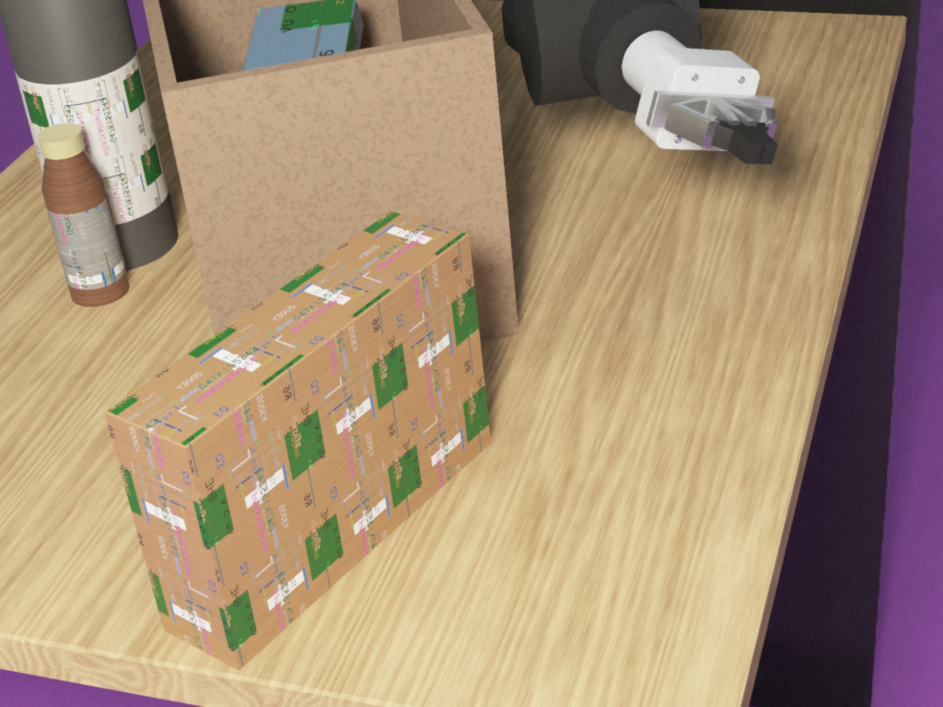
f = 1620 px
depth to the point at (717, 606) (inches): 34.2
the point at (174, 573) depth value (inches): 33.4
farther from lens, the bottle at (81, 218) or the box at (304, 434): bottle
depth reading for the point at (471, 208) (inches): 40.8
lens-to-point at (98, 198) distance (inches): 44.9
